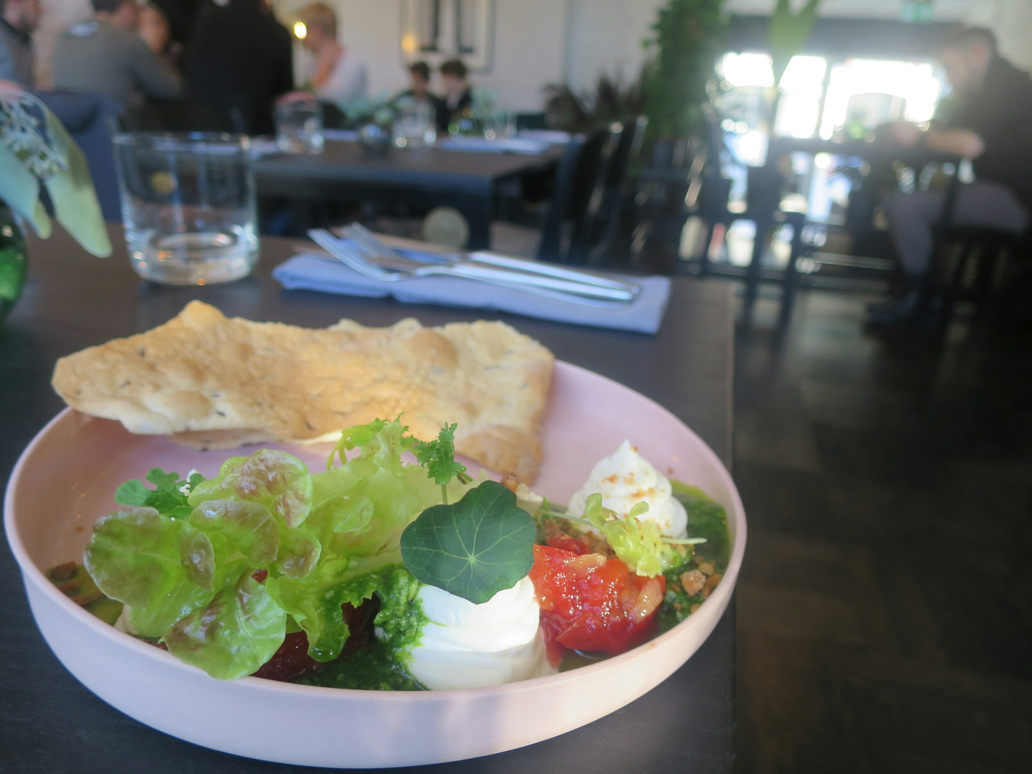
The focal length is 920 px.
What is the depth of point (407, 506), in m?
0.227
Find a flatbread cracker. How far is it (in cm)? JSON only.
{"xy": [317, 384], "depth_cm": 34.1}
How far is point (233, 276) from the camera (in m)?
0.498
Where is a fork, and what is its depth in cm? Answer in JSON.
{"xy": [466, 271], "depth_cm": 49.1}
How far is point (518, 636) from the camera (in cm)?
22.4
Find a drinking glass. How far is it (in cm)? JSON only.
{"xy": [188, 205], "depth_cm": 48.2}
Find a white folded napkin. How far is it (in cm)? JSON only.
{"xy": [477, 294], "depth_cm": 47.5}
